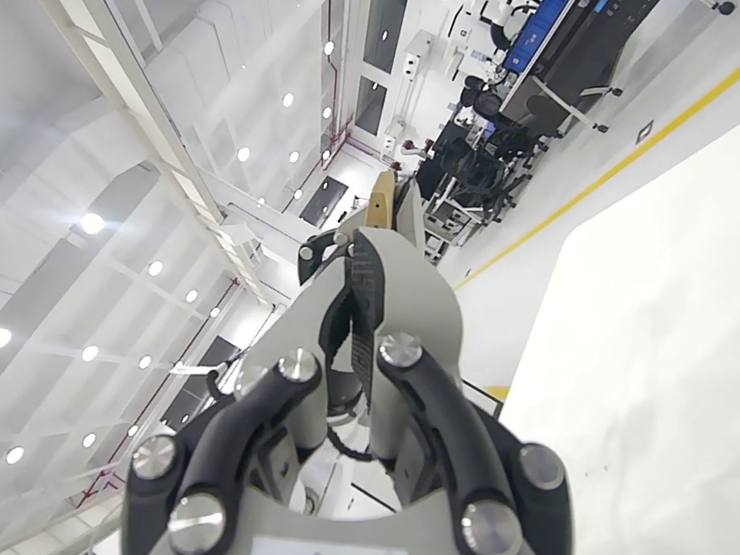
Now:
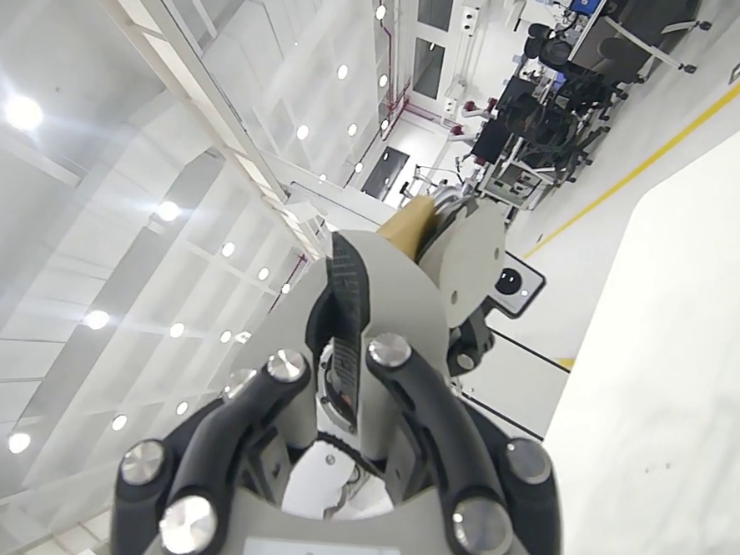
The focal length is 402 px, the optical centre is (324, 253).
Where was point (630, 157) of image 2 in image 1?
[544, 204]
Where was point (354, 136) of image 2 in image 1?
[296, 163]
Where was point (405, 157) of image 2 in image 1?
[344, 187]
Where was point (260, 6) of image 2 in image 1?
[210, 26]
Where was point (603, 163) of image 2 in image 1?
[525, 207]
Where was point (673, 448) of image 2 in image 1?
[612, 460]
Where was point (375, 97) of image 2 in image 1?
[318, 127]
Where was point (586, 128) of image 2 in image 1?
[511, 174]
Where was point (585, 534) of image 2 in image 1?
hidden
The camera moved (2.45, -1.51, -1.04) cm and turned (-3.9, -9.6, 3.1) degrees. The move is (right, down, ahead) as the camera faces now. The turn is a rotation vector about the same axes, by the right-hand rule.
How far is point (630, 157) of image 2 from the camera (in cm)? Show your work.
Same point in image 1: (544, 204)
Lens distortion: too large to triangulate
Depth by eye ≈ 285.1 cm
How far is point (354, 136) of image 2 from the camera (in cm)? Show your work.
Same point in image 1: (296, 163)
Lens distortion: small
With the camera's turn undone = (296, 163) rotated by (3.9, 9.6, -3.1) degrees = (358, 133)
Parallax in x = 358 − 354 = 4 px, too small to triangulate
Depth by eye ≈ 631.5 cm
